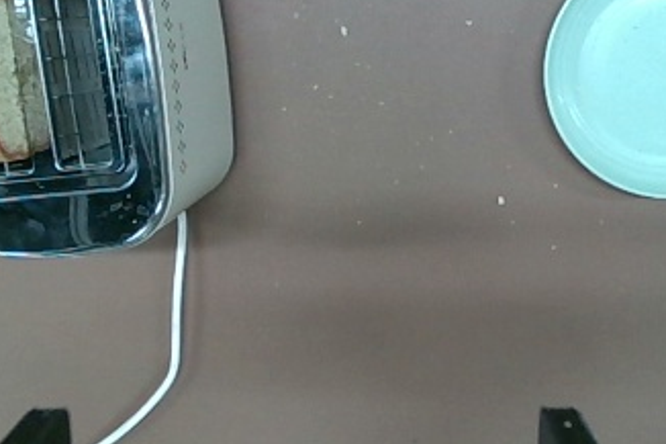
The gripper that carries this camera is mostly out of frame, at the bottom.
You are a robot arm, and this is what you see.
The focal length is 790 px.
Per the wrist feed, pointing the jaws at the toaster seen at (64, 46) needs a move up.
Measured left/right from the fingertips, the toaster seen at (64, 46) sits seventeen centimetres left.
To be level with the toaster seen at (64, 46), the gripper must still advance thirty-three centimetres.
